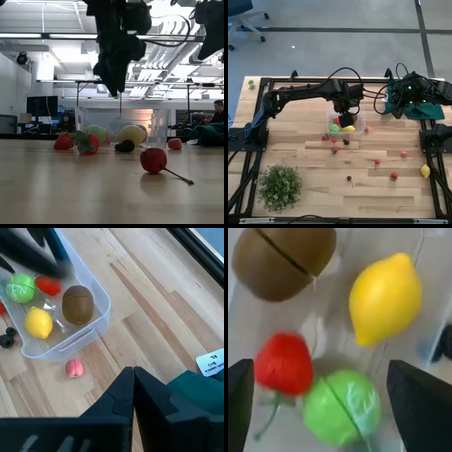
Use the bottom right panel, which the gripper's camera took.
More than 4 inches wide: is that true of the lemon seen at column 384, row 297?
no
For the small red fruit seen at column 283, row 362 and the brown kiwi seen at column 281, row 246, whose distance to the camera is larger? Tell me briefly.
The small red fruit is the more distant one.
